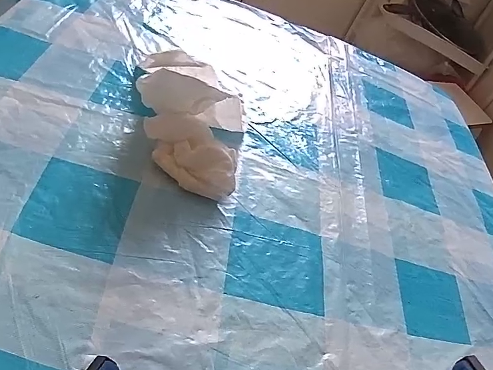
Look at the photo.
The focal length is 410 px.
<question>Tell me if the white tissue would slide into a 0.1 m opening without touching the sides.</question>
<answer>Yes</answer>
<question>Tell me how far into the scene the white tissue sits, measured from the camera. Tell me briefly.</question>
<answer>Somewhere near 0.216 m.</answer>
